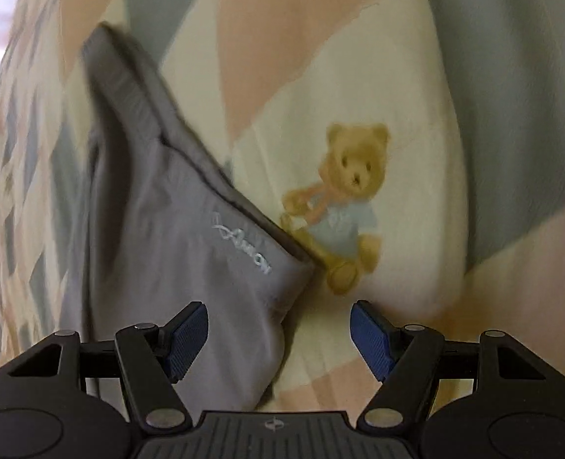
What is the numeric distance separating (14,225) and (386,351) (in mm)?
923

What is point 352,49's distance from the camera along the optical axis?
0.542 feet

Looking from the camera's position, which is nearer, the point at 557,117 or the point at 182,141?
the point at 557,117

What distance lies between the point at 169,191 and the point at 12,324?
0.962 metres

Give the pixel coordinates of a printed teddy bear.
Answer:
(341, 202)

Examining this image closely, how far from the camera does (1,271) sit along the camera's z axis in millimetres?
870

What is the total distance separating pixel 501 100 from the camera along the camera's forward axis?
0.373 ft

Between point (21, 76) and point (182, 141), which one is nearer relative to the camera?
point (182, 141)

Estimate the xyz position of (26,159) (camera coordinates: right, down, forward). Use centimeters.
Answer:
(-53.2, -14.6, 62.5)

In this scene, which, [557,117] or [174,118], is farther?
[174,118]

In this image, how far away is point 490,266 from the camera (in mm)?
123

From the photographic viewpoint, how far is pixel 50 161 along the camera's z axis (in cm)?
44.4

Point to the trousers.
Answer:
(181, 239)

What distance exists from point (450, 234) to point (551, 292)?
0.047 meters

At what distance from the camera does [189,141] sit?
0.237 m

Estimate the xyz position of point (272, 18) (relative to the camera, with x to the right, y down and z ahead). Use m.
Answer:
(-0.006, -0.126, 0.195)

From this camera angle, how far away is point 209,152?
23.0 centimetres

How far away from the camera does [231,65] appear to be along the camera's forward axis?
215 millimetres

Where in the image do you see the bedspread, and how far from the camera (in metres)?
[501,91], 0.113 metres

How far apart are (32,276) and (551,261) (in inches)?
31.74
